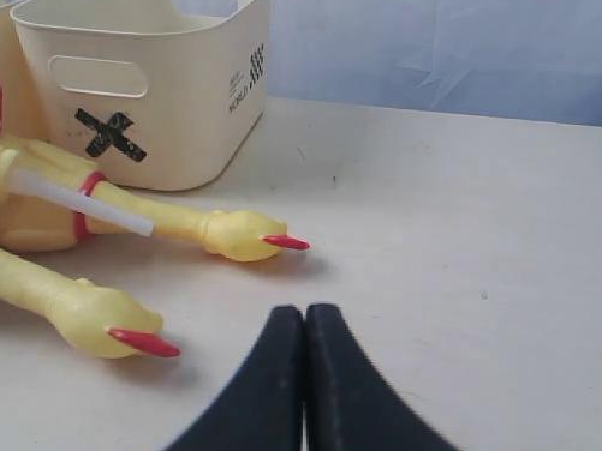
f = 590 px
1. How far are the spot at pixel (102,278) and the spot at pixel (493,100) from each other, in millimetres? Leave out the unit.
556
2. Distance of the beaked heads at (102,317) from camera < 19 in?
Yes.
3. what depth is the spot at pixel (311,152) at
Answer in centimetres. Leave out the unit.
57.2
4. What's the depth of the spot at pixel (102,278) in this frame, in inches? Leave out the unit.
16.3
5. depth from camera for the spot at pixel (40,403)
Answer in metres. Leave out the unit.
0.331
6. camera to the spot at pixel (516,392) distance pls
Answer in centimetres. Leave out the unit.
34.0
